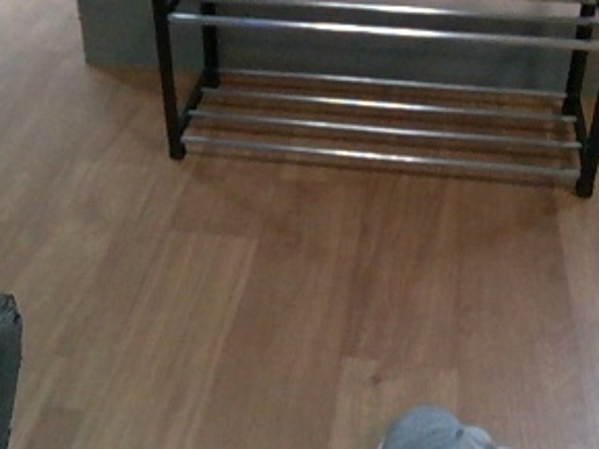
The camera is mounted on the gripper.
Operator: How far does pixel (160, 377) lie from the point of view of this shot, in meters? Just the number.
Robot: 0.765
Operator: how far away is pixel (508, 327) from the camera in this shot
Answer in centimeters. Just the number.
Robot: 80.8
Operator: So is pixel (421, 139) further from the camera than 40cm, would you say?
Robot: yes
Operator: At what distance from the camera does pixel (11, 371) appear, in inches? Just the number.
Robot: 3.9
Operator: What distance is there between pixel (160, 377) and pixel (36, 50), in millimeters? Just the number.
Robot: 714
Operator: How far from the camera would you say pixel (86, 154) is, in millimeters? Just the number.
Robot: 1046
